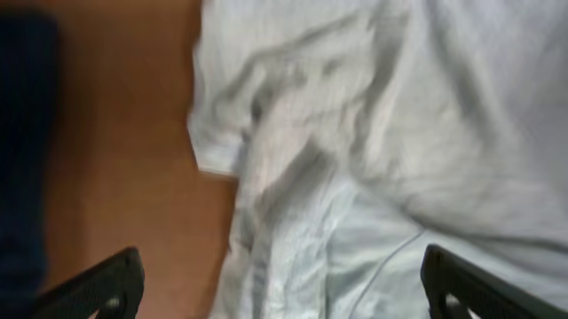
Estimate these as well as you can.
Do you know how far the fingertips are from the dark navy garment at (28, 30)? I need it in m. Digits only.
0.254
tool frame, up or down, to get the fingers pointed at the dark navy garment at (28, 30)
up
